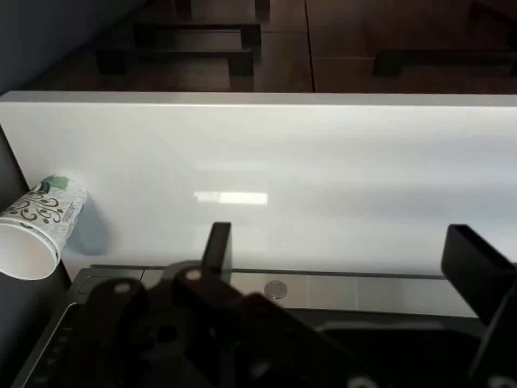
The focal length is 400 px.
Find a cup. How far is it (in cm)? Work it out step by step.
Pixel: (21, 238)
Edge pixels: (16, 201), (60, 258)
Apparent size = √((60 - 16)² + (258 - 201)²) = 72 px
Physical size ≈ 8.7 cm
Depth = focal length · physical size / apparent size = 400 · 8.7 / 72 = 48.3 cm
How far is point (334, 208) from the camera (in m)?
0.542
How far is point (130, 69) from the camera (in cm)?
56.9
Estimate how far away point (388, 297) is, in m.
0.562
